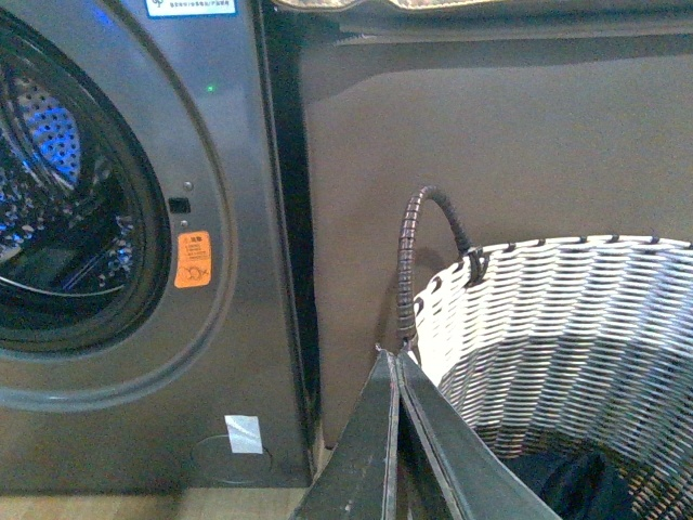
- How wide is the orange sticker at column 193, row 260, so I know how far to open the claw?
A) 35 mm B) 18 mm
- A) 35 mm
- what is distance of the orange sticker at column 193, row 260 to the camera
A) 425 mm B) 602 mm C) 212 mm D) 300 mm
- A) 425 mm
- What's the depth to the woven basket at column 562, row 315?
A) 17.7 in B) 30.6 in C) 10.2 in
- A) 17.7 in
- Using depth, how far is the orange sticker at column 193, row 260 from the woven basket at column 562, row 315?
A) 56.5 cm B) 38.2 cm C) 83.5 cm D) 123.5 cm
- B) 38.2 cm
